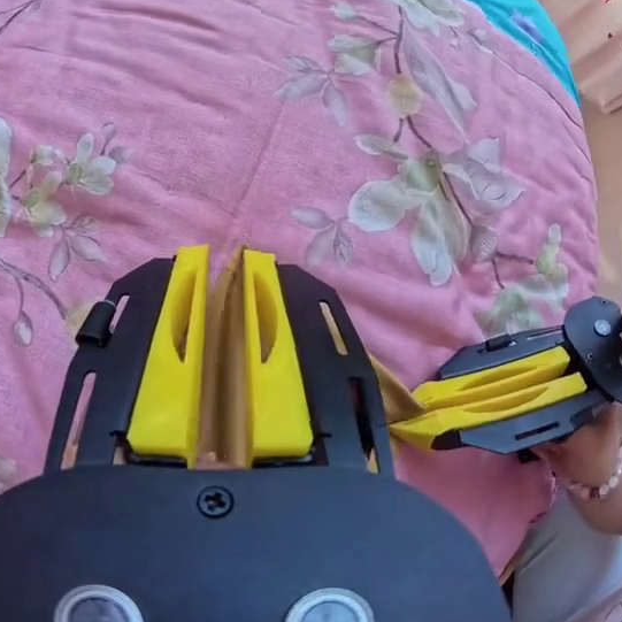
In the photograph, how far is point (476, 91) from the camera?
229mm

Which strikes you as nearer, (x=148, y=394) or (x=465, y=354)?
(x=148, y=394)

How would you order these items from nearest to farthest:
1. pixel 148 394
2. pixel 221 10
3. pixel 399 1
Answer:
pixel 148 394, pixel 221 10, pixel 399 1

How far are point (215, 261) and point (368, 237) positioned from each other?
88 millimetres

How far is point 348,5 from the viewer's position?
19.2 centimetres

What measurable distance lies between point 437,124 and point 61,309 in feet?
0.887

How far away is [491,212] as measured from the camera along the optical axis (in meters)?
0.221

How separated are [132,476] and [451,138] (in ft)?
0.859

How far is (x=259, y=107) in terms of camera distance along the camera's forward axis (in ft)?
0.552

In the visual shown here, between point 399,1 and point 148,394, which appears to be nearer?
point 148,394

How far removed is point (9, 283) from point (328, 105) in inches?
8.63

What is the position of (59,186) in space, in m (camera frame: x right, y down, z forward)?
(-0.132, -0.063, 0.127)

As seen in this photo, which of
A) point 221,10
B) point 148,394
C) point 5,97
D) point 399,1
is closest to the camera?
point 148,394

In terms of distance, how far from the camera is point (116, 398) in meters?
0.064

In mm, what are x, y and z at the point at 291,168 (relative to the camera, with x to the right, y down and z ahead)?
(-9, -81, 174)

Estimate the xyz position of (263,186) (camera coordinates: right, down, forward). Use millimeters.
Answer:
(-24, -68, 168)

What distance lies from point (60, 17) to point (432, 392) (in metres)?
0.351

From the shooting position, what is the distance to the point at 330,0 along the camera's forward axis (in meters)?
0.188

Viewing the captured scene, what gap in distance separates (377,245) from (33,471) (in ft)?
0.759

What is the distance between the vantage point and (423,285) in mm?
195

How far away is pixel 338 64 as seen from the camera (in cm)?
18.7

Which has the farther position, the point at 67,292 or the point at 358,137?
the point at 358,137

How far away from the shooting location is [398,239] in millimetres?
191
